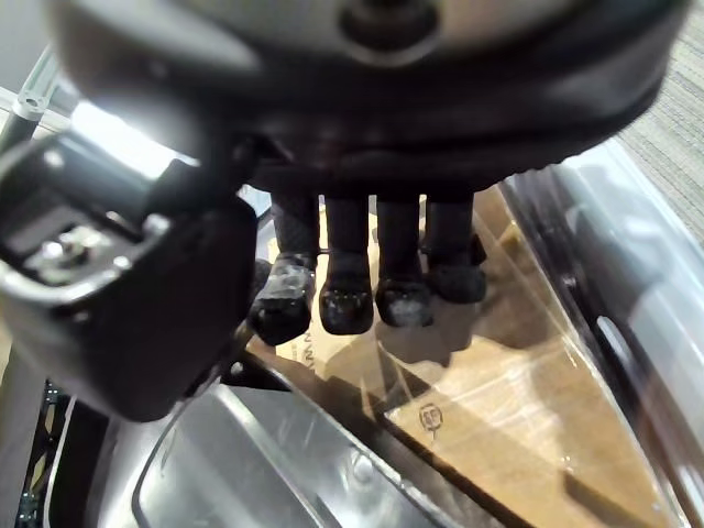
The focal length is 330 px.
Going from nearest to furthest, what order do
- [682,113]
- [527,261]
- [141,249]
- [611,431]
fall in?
1. [141,249]
2. [611,431]
3. [527,261]
4. [682,113]

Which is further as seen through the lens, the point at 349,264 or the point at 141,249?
the point at 349,264

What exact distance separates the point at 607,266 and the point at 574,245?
1.4 cm

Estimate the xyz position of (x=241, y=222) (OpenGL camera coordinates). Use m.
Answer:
(-0.021, 0.009, -0.060)

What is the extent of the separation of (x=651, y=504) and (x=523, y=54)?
0.112m

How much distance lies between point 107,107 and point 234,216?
0.081 feet

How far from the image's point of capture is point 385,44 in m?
0.044

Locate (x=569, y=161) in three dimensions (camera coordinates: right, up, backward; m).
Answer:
(0.079, 0.042, -0.123)

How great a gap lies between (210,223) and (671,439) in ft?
0.416

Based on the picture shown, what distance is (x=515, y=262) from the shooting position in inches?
5.05

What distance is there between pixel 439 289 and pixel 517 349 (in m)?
0.033

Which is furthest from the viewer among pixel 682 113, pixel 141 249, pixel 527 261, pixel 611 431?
pixel 682 113

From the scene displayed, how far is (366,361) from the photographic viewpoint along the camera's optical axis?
0.458 ft

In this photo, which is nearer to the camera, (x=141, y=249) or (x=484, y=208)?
(x=141, y=249)

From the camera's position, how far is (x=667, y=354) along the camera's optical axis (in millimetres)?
93

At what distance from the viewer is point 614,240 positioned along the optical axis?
0.359 ft

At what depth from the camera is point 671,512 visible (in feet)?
0.273

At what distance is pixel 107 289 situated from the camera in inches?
1.68

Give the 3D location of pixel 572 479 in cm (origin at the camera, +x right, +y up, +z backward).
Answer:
(6.0, -5.7, -9.2)

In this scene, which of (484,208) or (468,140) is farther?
(484,208)

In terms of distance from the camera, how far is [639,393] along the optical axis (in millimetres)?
95

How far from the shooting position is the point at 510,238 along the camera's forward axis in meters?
0.134

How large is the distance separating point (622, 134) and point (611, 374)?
69.1cm
